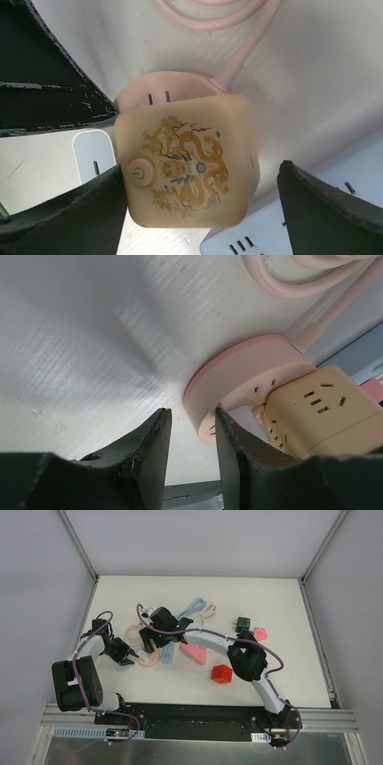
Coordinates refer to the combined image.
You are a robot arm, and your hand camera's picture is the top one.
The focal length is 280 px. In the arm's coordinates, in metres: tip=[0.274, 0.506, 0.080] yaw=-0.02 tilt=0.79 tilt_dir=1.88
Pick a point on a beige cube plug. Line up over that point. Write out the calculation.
Beige cube plug: pixel (187, 161)
Where the gripper would land: (202, 164)
Error right in the image ~ 0.005 m, after correcting for the viewing angle (in raw pixels, the point is left of the landing spot)
Error up in the image ~ 0.010 m
Image right, in the arm's axes = (cos(yaw), sin(yaw)) = (cos(-0.02), sin(-0.02)) = (1.000, -0.020)
Image up, in the arm's axes = (-sin(yaw), cos(yaw)) = (0.020, 1.000)
Move = error right * image right + error up * image up = 0.005 * (1.000, -0.020) + 0.010 * (0.020, 1.000) = (0.005, 0.010) m
Goal = tip + move = (0.274, 0.506) + (0.005, 0.010) = (0.279, 0.516) m
Length of the move = sqrt(0.005**2 + 0.010**2) = 0.011 m
Already lined up (within 0.02 m)? 0.011 < 0.02, so yes
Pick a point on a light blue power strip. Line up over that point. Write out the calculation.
Light blue power strip: pixel (381, 171)
Where the gripper would land: (202, 164)
Error right in the image ~ 0.091 m
Error up in the image ~ -0.004 m
Image right, in the arm's axes = (cos(yaw), sin(yaw)) = (cos(-0.02), sin(-0.02)) = (1.000, -0.020)
Image up, in the arm's axes = (-sin(yaw), cos(yaw)) = (0.020, 1.000)
Move = error right * image right + error up * image up = 0.091 * (1.000, -0.020) + (-0.004) * (0.020, 1.000) = (0.091, -0.006) m
Goal = tip + move = (0.274, 0.506) + (0.091, -0.006) = (0.365, 0.500) m
Length of the move = sqrt(0.091**2 + (-0.006)**2) = 0.091 m
Already lined up (within 0.02 m)? 0.091 >= 0.02, so no
